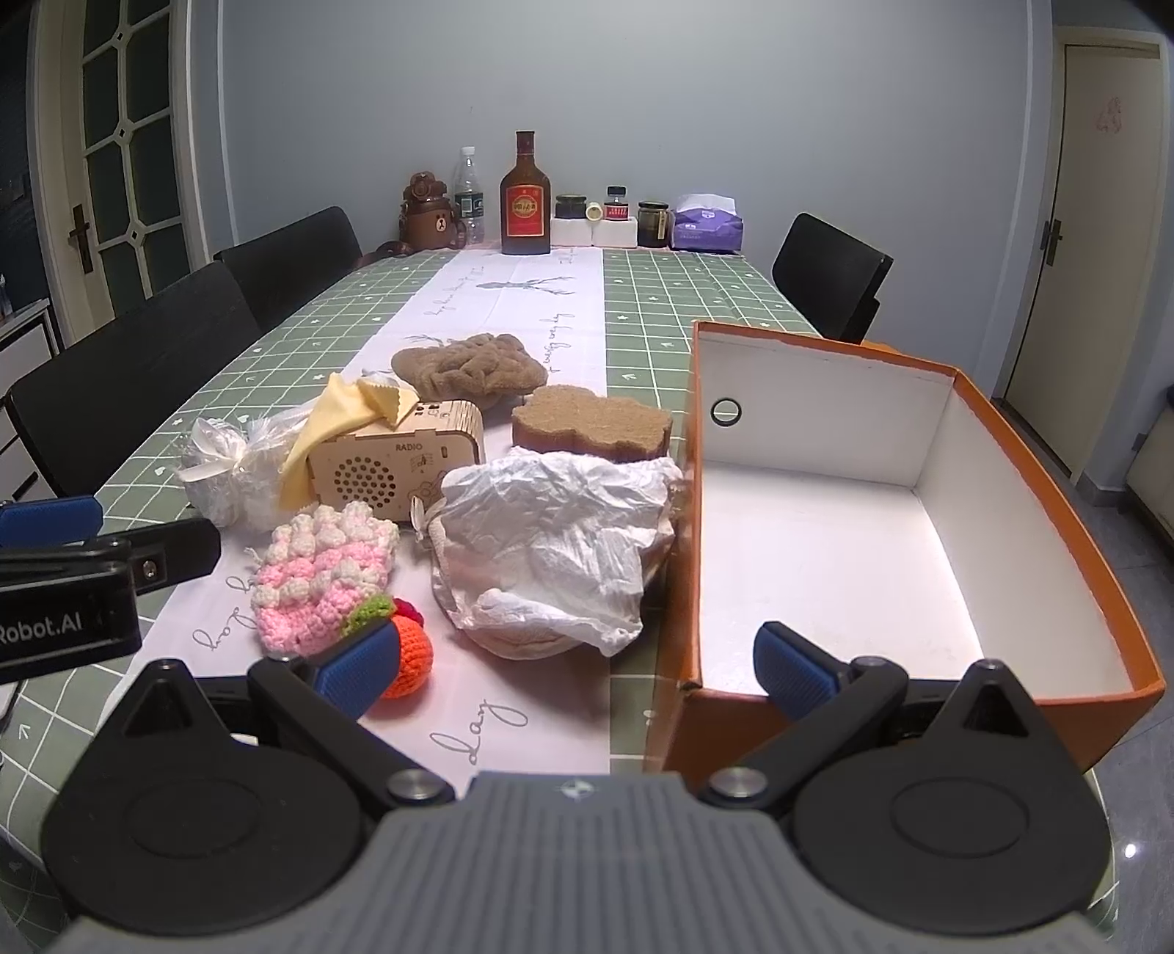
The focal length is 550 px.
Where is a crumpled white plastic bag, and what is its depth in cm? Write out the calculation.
Location: (558, 540)
Opposite edges: (542, 658), (556, 452)
Size in pixels = sqrt((556 - 542)**2 + (658 - 452)**2) = 206 px
Physical size ~ 10.3 cm
Depth = focal length * physical size / size in pixels = 550 * 10.3 / 206 = 27.5 cm
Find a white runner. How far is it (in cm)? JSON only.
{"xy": [507, 294], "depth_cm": 78.9}
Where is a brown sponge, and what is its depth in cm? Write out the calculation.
Location: (591, 424)
Opposite edges: (513, 413), (670, 433)
Size in pixels = sqrt((670 - 513)**2 + (433 - 413)**2) = 158 px
Physical size ~ 12.2 cm
Depth = focal length * physical size / size in pixels = 550 * 12.2 / 158 = 42.5 cm
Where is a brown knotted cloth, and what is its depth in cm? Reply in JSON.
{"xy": [470, 368], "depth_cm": 44.1}
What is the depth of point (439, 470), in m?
0.340
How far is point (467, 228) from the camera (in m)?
1.080
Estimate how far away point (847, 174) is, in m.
1.013
